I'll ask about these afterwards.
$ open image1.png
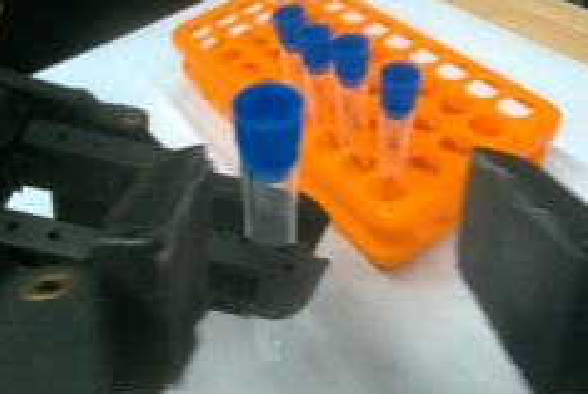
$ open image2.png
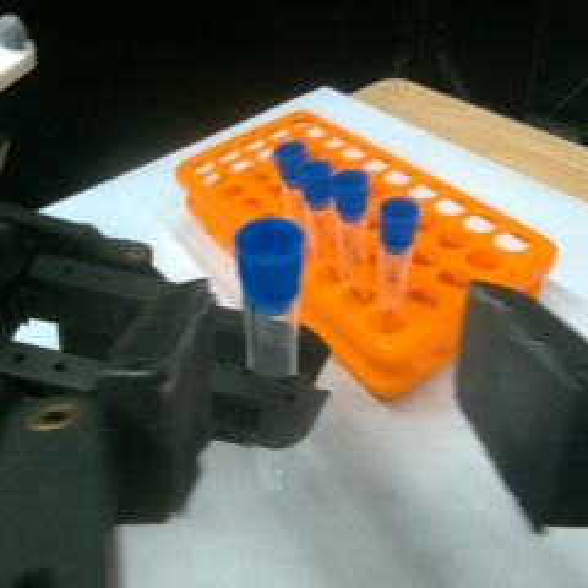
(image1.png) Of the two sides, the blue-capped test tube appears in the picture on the right.
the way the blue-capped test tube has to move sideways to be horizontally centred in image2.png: left.
